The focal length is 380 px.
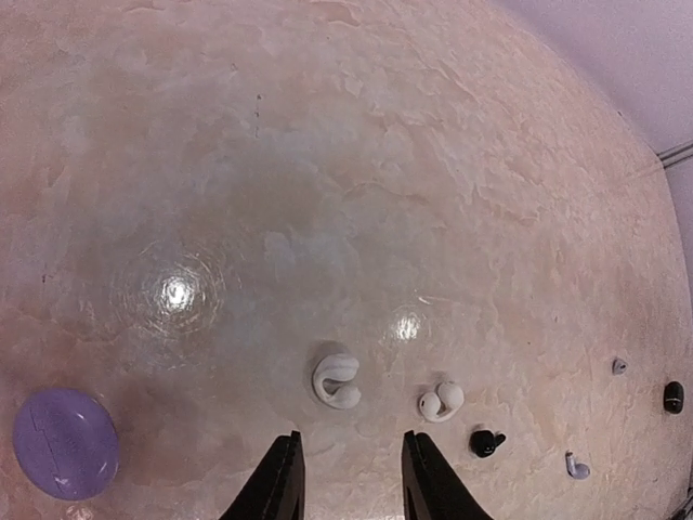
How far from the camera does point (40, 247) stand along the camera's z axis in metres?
0.138

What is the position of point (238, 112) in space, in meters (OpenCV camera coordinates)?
(-0.062, -0.085, 0.202)

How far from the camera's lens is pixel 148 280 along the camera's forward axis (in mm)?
161

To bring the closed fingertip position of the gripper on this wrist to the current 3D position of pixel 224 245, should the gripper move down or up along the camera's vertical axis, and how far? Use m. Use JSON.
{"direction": "up", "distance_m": 0.058}

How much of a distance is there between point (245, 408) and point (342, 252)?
97 millimetres

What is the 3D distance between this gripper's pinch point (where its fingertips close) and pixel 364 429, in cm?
10.3

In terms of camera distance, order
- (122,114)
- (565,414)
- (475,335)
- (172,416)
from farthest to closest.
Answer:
(565,414) → (475,335) → (122,114) → (172,416)

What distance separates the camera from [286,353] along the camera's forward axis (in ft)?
0.597

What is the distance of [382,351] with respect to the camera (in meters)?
0.206

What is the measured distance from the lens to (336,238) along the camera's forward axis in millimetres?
210

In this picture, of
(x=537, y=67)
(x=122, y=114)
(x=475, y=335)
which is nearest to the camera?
(x=122, y=114)

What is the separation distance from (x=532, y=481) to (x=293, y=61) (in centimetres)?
34.9

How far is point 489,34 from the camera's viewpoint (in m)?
0.367

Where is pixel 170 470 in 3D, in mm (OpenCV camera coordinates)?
(-80, 95, 142)

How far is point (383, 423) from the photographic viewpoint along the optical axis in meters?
0.195

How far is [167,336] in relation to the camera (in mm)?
159

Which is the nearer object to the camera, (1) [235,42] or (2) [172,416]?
(2) [172,416]

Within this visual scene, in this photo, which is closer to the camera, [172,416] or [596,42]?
[172,416]

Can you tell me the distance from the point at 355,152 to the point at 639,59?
23.66 inches

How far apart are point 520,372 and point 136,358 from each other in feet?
0.806

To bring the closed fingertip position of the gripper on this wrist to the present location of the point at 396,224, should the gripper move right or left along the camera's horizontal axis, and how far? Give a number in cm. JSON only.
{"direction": "right", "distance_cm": 2.9}

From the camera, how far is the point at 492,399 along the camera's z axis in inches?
9.20

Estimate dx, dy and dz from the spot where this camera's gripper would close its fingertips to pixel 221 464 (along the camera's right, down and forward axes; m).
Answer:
(-0.060, 0.043, 0.059)

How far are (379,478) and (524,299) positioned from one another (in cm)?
17.1

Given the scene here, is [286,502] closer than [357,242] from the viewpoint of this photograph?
Yes

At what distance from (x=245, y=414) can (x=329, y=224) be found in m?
0.109

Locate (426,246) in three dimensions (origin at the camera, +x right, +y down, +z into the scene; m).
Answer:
(0.049, -0.009, 0.238)
